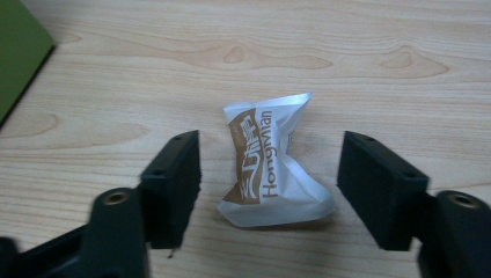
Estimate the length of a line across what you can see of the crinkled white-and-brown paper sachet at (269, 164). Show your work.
Physical size ≈ 5.2 cm
Edge pixels: (260, 102), (278, 223)
Size in the image = √((278 - 260)² + (223 - 102)²) = 122 px
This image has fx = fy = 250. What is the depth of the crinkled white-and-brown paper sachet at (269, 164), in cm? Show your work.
Depth = focal length · physical size / size in the image = 250 · 5.2 / 122 = 10.7 cm
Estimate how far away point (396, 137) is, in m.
0.126
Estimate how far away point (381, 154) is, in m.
0.076
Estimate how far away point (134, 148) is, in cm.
12.7
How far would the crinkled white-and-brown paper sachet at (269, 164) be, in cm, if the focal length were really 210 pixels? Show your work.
Depth = focal length · physical size / size in the image = 210 · 5.2 / 122 = 9.0 cm
